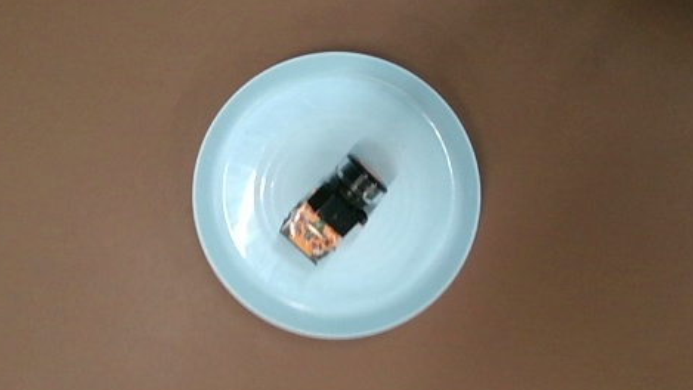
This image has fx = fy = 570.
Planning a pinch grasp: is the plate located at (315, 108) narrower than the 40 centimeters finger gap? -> Yes
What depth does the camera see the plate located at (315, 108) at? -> That's 0.370 meters.
